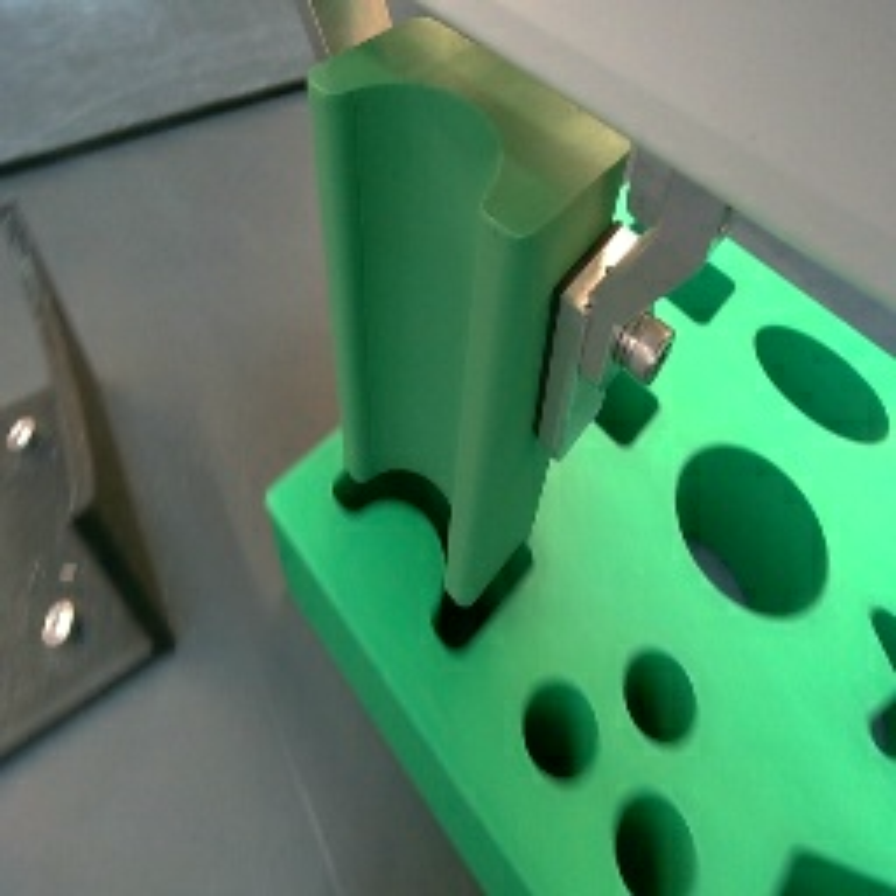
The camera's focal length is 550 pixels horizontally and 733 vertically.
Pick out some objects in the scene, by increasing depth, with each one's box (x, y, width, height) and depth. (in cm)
- green board with holes: [270, 242, 626, 654], 16.3 cm
- black metal bracket: [0, 206, 172, 554], 20.8 cm

